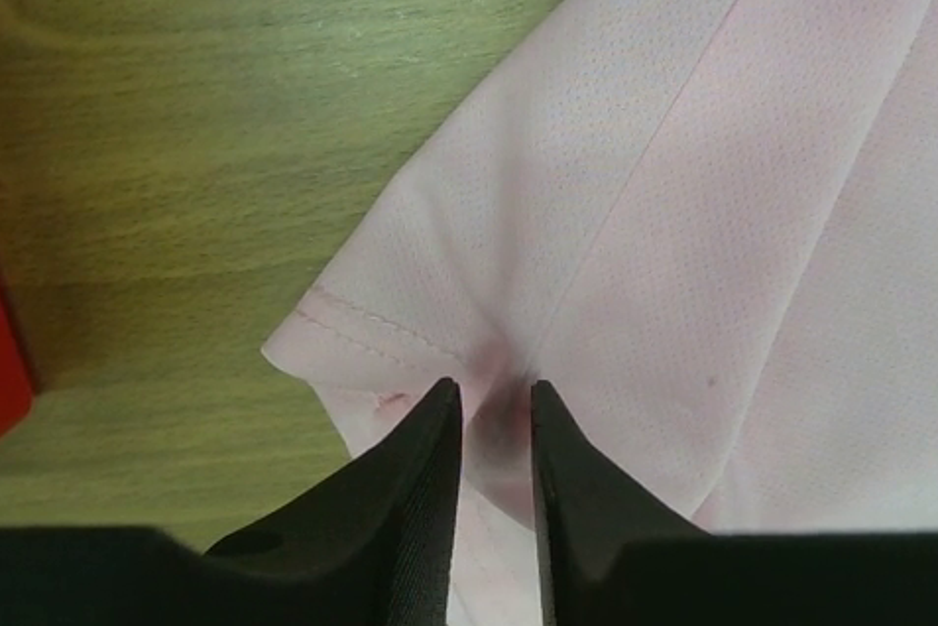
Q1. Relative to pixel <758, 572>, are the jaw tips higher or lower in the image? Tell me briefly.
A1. The jaw tips are higher in the image.

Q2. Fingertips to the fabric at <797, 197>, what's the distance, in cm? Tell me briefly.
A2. I estimate 7.2 cm.

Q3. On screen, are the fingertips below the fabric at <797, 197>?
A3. Yes.

